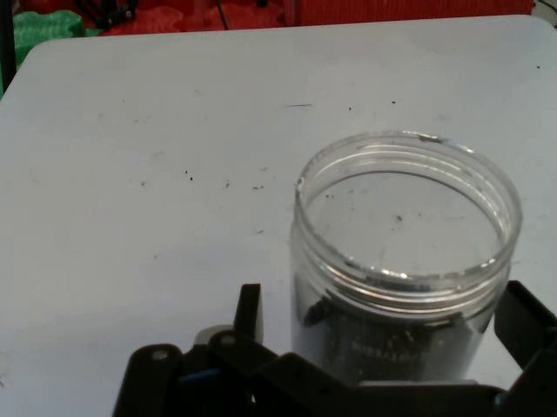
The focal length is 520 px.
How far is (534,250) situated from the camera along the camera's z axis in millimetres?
373

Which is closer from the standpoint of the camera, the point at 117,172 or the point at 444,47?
the point at 117,172

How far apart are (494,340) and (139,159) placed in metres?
0.315

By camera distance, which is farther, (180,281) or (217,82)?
(217,82)

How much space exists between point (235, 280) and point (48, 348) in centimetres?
12.3

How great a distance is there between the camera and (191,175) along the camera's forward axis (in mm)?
444

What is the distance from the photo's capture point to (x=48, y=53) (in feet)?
2.004

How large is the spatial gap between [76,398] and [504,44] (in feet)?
1.800

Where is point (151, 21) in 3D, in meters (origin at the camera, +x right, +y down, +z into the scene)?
(-0.186, -0.277, 0.781)

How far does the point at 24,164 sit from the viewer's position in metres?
0.462

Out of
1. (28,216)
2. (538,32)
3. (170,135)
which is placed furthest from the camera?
(538,32)

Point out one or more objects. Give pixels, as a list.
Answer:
- jar (405, 260)

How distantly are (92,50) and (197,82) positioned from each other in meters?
0.151

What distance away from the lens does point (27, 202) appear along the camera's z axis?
42.5 centimetres

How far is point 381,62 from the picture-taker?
0.572 m

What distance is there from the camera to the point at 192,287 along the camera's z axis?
0.358m

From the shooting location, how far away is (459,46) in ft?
1.936

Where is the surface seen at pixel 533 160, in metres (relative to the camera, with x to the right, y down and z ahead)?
(0.214, -0.041, 0.444)
